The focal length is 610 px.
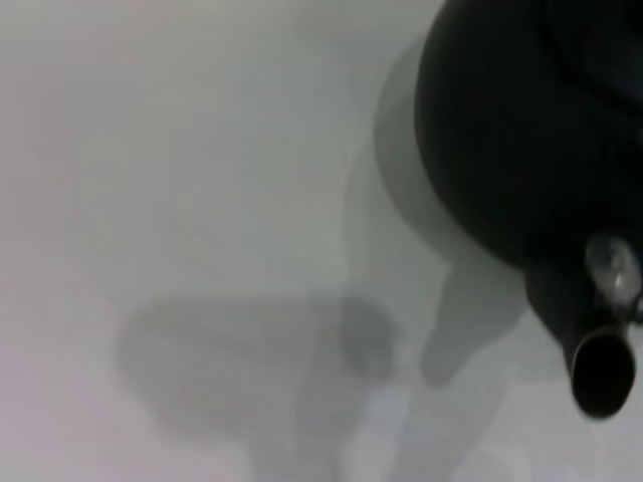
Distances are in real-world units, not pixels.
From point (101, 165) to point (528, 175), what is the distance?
16.7 centimetres

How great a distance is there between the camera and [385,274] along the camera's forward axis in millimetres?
224

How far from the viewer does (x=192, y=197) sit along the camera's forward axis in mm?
242

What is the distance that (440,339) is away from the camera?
21.4 centimetres

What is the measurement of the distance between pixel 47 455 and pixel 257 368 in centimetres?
7.7

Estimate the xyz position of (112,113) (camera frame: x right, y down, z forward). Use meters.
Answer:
(-0.085, -0.054, 0.258)

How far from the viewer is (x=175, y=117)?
0.255m

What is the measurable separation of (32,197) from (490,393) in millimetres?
190

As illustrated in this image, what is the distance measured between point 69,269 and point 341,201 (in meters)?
0.107

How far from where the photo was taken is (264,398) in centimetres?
21.3

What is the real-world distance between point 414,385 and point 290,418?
4.4 cm

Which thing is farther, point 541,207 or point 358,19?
point 358,19

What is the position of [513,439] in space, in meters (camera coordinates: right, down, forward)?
(0.065, 0.064, 0.201)

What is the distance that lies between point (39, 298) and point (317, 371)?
0.109m

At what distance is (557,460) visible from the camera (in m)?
0.198

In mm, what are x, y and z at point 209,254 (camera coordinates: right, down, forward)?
(-40, 4, 233)

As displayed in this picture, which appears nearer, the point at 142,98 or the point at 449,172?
the point at 449,172

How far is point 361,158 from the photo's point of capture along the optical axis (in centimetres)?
24.2

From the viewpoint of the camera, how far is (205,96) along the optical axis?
257 millimetres

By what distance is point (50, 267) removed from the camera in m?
0.237
